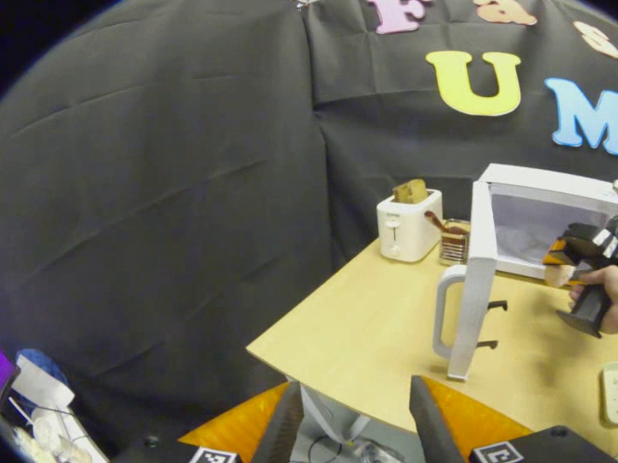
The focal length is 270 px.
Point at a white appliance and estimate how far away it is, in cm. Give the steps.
Pixel: (408, 231)
Opposite edges: (378, 229), (434, 224)
Size in pixels = sqrt((434 - 378)^2 + (229 - 224)^2) = 56 px
Actual size: about 16.2 cm
Distance from the camera = focal length * actual size / size in pixels = 270 * 16.2 / 56 = 78.1 cm
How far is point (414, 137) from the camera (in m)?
0.924
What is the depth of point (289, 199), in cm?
98.0
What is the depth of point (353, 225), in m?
1.261
